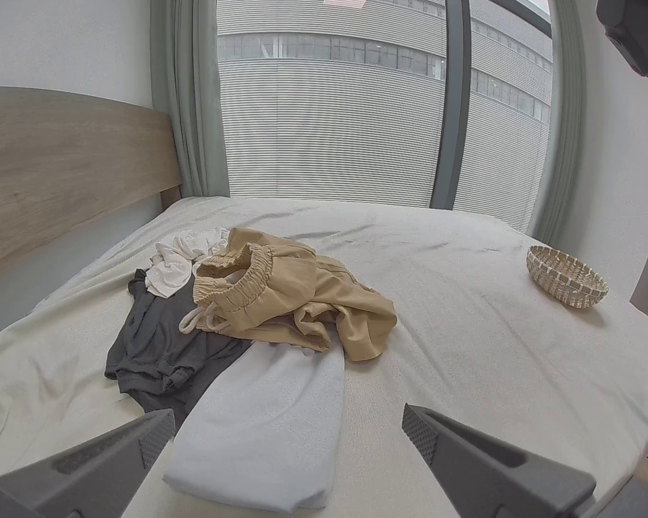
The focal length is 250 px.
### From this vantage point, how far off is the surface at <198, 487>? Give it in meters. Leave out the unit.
0.1

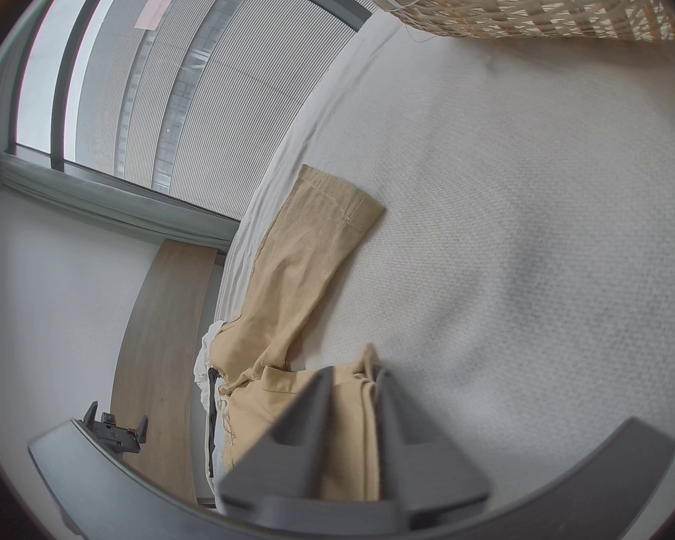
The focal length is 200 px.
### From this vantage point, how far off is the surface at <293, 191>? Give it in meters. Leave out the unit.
0.3

